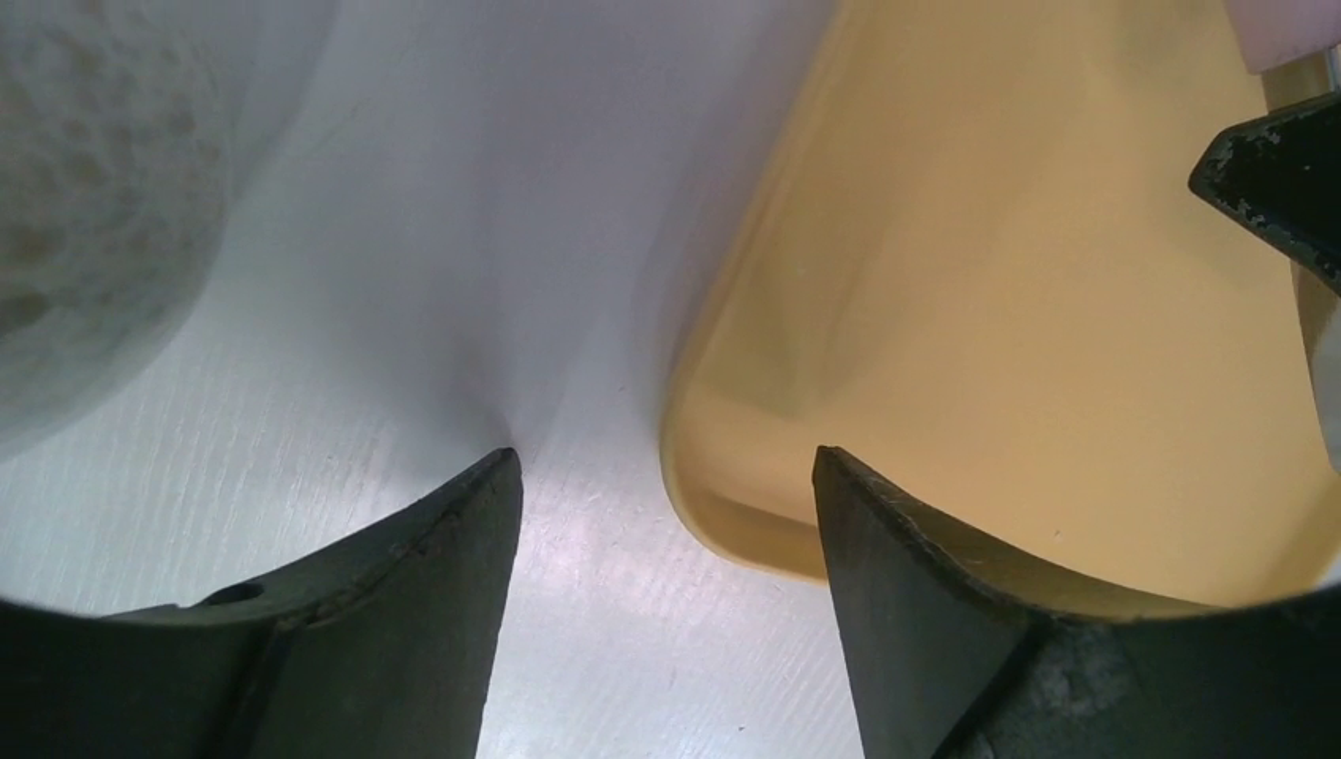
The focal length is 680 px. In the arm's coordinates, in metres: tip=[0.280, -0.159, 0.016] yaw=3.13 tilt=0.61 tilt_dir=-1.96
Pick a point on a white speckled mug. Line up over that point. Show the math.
White speckled mug: pixel (114, 122)
Spot straight below the gripper: (657, 447)
Gap right in the picture ≈ -0.070 m
Gap up in the picture ≈ 0.067 m
Picture right, in the arm's axes = (cos(yaw), sin(yaw)) = (cos(3.13), sin(3.13)) = (-1.000, 0.012)
Picture up, in the arm's axes = (-sin(yaw), cos(yaw)) = (-0.012, -1.000)
Move = gap right × picture right + gap up × picture up = -0.070 × (-1.000, 0.012) + 0.067 × (-0.012, -1.000) = (0.069, -0.068) m
New position = tip + move = (0.280, -0.159) + (0.069, -0.068) = (0.349, -0.227) m
Distance to move = √(0.069² + (-0.068)²) = 0.097 m
Already lined up (within 0.02 m)? 0.097 ≥ 0.02, so no
